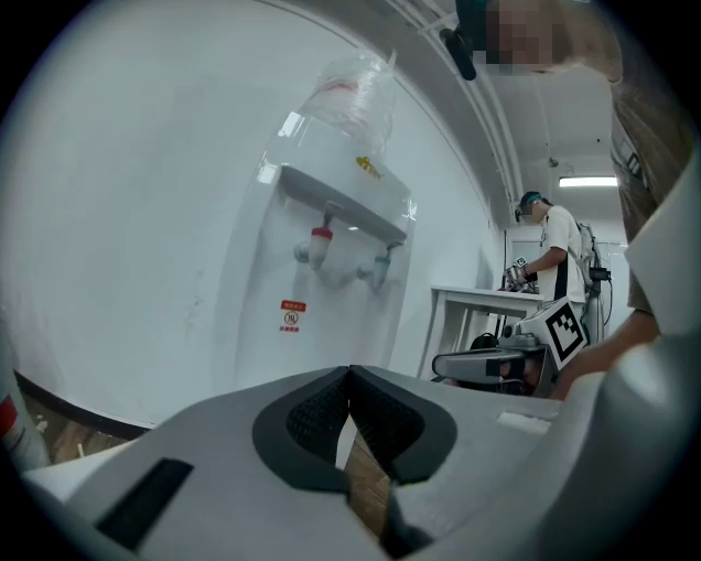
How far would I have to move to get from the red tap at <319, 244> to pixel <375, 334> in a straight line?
211mm
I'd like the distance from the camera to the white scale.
not in view
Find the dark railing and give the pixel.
not in view
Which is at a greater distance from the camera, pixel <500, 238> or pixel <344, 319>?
pixel <500, 238>
